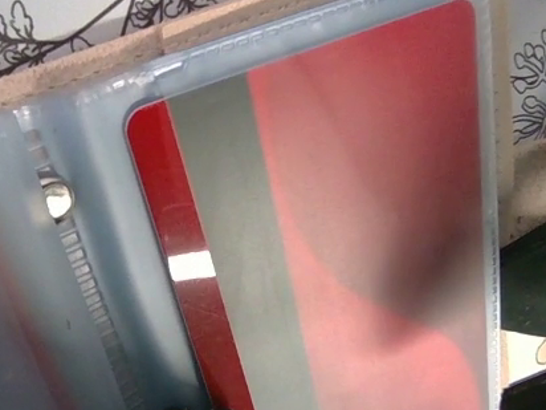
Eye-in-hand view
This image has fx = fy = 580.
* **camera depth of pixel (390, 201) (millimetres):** 94
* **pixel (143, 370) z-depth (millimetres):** 83
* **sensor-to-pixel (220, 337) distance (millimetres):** 87
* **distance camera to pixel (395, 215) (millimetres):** 95
